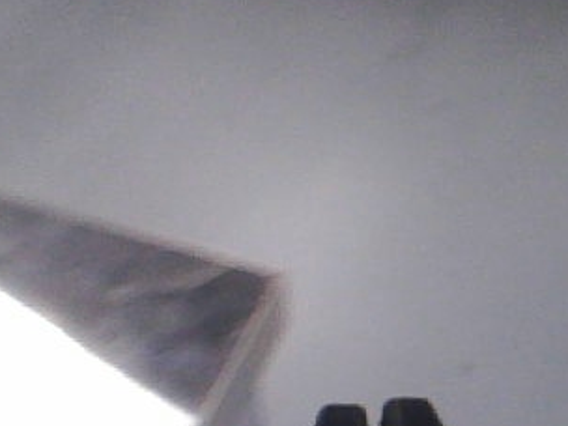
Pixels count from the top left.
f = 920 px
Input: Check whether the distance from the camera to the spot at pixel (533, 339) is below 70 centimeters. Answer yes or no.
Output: No
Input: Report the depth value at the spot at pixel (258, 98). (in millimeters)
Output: Approximately 1771 millimeters
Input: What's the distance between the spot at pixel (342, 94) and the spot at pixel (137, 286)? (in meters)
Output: Approximately 1.346 meters
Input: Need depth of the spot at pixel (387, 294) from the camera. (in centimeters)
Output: Approximately 140.3 centimeters
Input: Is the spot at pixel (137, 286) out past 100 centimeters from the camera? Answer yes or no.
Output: No
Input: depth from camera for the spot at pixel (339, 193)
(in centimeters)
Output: Approximately 157.4 centimeters
